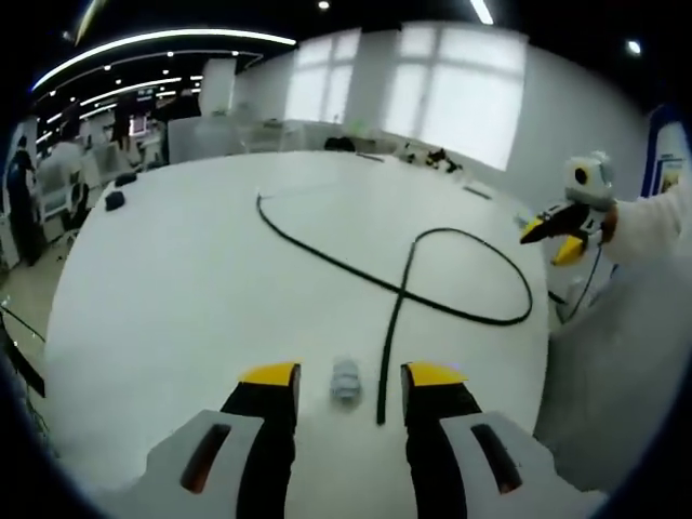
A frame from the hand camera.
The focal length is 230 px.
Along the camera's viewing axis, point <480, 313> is 0.26 m out.
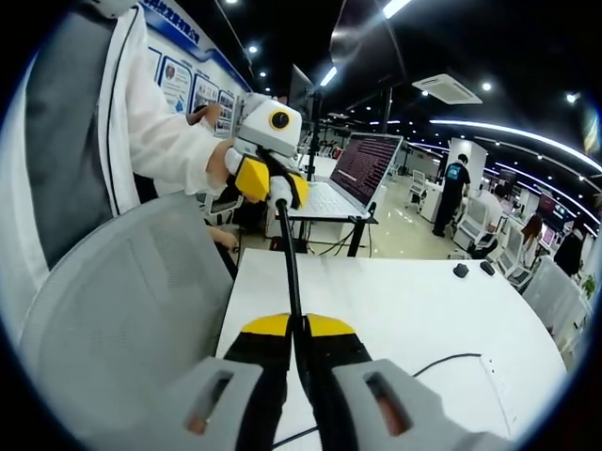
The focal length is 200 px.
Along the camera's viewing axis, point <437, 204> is 3.29 m out.
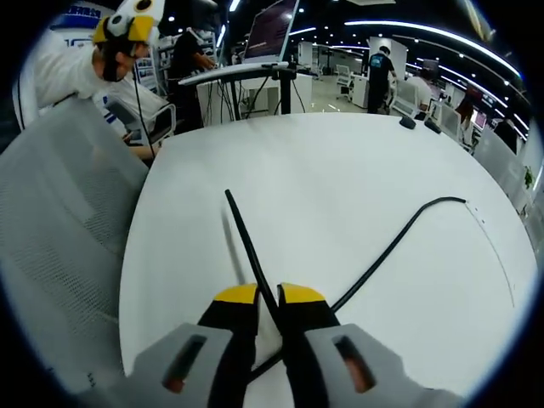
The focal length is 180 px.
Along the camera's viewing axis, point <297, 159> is 0.28 m out.
